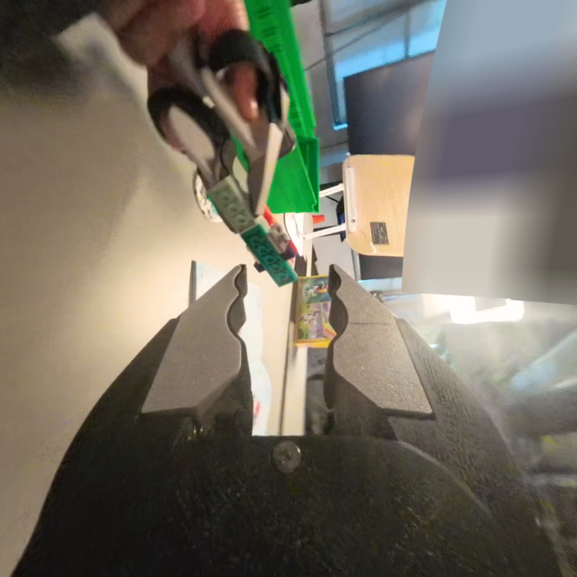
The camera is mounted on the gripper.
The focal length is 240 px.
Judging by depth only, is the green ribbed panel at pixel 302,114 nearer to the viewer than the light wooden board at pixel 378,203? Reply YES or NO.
YES.
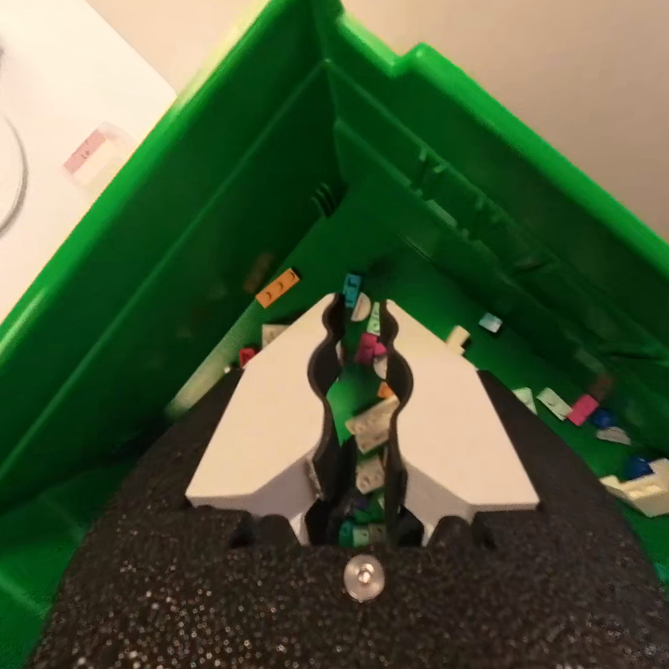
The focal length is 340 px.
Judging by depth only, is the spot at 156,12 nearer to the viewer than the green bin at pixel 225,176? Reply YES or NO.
NO.
